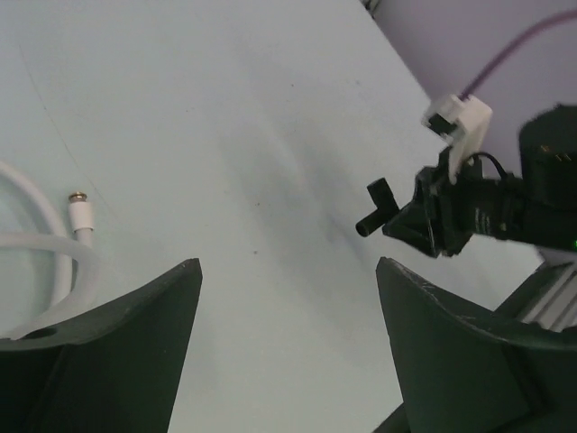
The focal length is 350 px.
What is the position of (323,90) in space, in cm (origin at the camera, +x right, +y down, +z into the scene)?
(5.6, -22.7, 62.1)

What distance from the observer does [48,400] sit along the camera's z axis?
67mm

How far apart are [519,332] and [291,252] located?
0.384 metres

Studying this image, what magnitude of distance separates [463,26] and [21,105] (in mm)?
794

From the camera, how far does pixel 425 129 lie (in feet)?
2.290

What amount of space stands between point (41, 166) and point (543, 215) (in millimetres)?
489

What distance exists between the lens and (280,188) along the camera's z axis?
0.491 meters

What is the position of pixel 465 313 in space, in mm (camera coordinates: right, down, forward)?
(45, 24, 91)

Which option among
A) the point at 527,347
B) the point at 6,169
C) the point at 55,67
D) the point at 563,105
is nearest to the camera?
the point at 527,347

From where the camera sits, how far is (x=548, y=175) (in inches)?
10.21

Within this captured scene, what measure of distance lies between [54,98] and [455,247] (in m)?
0.484

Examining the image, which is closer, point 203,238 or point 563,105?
point 563,105

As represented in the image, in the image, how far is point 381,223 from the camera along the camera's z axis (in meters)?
0.427

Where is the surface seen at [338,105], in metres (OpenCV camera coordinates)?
(0.083, -0.200, 0.620)

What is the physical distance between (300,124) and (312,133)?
0.023 metres

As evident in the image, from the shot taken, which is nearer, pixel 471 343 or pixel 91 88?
pixel 471 343

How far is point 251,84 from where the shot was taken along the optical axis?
1.823 ft

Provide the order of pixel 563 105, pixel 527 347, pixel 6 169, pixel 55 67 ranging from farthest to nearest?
pixel 55 67 > pixel 6 169 > pixel 563 105 > pixel 527 347

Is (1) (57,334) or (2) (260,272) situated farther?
(2) (260,272)

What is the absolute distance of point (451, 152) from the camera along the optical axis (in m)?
0.326

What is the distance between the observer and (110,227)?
37.8 centimetres

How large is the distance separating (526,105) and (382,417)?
0.639 meters

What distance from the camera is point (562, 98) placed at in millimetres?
637
